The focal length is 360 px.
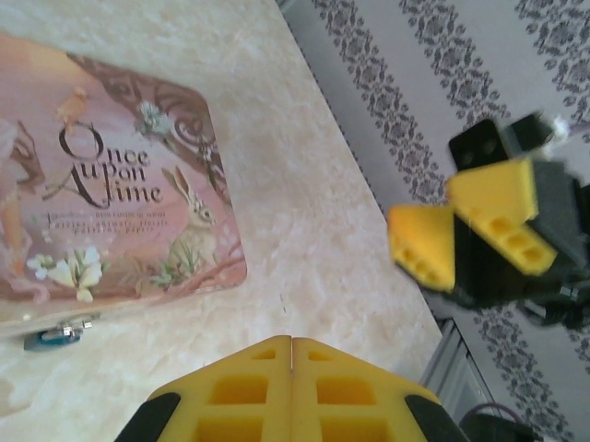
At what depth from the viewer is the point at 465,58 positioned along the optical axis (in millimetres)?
584

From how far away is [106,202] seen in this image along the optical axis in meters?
0.230

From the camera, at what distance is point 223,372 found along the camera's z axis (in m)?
0.071

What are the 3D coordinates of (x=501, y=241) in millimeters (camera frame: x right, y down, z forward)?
(105, 9, 178)

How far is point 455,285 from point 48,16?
1.398ft

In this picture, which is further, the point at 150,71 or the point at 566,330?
the point at 566,330

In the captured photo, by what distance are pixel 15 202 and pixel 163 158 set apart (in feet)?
0.330

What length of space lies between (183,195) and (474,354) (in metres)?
0.673

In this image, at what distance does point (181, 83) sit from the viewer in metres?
0.432

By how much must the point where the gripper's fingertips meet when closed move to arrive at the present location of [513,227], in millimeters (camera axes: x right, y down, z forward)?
(105, -32, 76)

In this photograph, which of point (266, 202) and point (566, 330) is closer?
point (266, 202)

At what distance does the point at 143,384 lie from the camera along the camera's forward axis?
0.284 metres

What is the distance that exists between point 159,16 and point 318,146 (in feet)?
0.953

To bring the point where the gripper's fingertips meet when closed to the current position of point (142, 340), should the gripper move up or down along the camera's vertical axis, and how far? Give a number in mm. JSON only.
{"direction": "down", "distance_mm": 61}

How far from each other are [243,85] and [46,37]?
0.805 ft

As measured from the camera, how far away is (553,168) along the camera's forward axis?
184 mm

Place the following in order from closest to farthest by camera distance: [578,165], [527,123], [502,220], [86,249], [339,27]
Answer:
[502,220] < [86,249] < [527,123] < [578,165] < [339,27]

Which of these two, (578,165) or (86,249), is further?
(578,165)

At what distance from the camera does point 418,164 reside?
67.1cm

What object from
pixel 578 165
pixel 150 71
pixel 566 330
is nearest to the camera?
pixel 150 71

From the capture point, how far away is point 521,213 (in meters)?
0.164

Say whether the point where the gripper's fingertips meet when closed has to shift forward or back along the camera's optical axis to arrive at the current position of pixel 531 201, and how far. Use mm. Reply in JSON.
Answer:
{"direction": "forward", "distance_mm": 71}

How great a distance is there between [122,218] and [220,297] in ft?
0.515

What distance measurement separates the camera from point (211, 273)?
26.3cm

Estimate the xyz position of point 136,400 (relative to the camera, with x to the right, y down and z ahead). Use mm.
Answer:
(-117, 136, 277)

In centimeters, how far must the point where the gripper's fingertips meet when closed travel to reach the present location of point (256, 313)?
30.2

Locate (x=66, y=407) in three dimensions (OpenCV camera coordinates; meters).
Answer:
(-0.152, 0.126, 0.246)
